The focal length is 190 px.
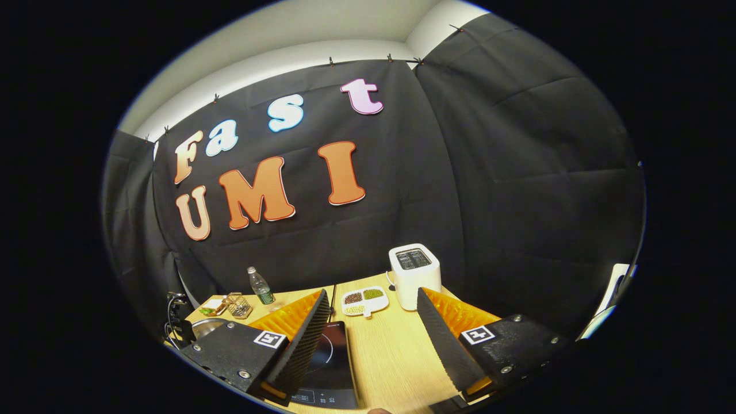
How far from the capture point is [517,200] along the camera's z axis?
0.564 metres

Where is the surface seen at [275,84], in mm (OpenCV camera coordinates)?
(-555, -866, 743)

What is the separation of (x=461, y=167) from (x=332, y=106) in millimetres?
737

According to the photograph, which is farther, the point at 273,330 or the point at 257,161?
the point at 257,161

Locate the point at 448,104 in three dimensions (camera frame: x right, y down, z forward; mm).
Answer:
(419, -640, 747)

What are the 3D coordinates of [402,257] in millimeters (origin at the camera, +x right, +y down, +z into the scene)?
(102, 154, 524)

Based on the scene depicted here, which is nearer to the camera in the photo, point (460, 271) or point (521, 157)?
point (521, 157)

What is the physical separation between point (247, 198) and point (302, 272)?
0.482 m

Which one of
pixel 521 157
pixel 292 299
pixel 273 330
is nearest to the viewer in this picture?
pixel 273 330

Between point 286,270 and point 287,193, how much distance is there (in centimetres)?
41.8

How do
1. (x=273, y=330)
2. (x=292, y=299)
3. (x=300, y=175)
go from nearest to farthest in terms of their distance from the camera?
(x=273, y=330) → (x=292, y=299) → (x=300, y=175)

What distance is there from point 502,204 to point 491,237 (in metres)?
0.180

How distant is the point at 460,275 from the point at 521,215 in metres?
0.513

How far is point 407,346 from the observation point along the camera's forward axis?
0.317 meters

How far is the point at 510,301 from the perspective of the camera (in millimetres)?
589

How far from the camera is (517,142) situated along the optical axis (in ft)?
1.620

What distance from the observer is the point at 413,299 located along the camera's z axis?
440mm

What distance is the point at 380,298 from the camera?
0.552 m

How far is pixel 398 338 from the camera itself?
35.5 cm

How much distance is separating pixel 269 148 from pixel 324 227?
509 millimetres

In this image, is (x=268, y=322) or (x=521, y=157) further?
(x=521, y=157)

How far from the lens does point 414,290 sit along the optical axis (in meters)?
0.435

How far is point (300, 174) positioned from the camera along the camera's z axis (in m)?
0.781
